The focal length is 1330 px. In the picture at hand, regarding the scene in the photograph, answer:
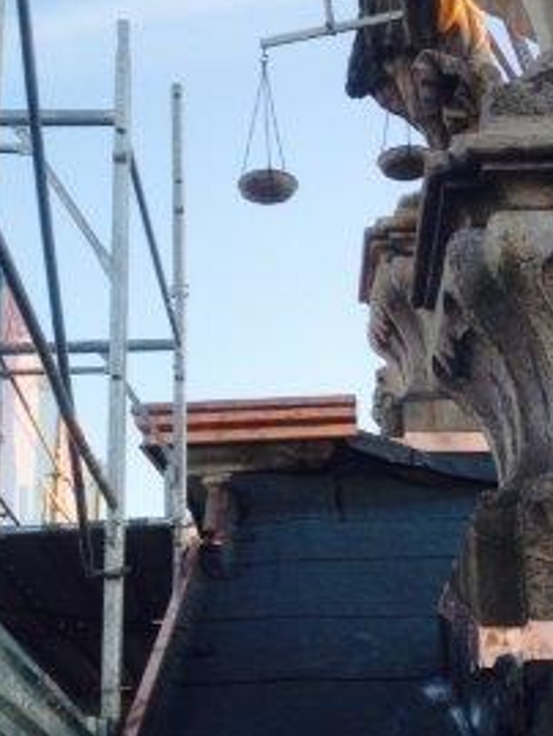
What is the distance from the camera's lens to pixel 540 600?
2.79 m

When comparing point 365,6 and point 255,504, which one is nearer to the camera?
point 255,504

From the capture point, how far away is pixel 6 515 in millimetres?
6569

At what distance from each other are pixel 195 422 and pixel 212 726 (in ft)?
9.12

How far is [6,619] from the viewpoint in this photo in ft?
17.5

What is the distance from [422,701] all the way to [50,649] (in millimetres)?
2692

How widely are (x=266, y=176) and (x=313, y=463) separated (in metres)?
5.35

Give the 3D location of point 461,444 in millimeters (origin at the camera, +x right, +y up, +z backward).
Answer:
(922, -383, -6604)

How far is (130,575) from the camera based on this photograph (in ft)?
17.2

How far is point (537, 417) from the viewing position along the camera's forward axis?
3156 mm

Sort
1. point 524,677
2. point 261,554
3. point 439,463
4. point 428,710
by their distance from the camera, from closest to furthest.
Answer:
1. point 524,677
2. point 428,710
3. point 261,554
4. point 439,463

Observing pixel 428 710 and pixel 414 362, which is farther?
pixel 414 362

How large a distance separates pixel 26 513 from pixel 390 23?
5371 mm

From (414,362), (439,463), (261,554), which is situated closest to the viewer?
(261,554)

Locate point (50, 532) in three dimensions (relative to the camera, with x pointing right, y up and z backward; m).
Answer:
(-0.78, -0.57, -4.74)

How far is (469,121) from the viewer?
24.7 feet

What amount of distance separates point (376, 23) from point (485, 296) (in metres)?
4.78

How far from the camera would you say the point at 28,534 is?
15.6 feet

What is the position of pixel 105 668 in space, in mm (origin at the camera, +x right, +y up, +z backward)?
(-424, -754, -3416)

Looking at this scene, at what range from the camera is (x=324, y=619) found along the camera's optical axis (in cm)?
403

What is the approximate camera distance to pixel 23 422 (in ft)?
35.6

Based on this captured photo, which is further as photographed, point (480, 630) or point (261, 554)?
point (261, 554)

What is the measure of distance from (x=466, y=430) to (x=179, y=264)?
1.78 meters
